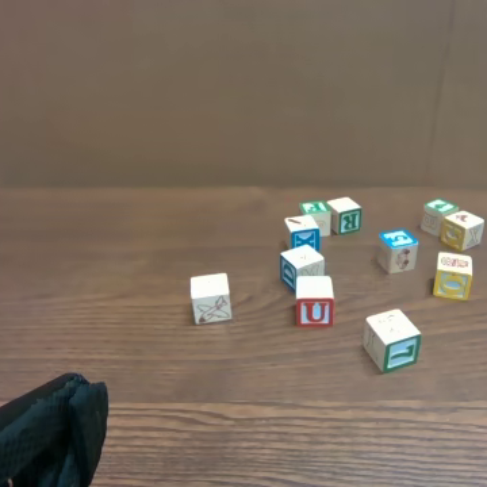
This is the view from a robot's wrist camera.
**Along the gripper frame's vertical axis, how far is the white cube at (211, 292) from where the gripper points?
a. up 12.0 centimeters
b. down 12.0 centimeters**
b.

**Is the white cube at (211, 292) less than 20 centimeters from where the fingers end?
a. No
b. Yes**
a.

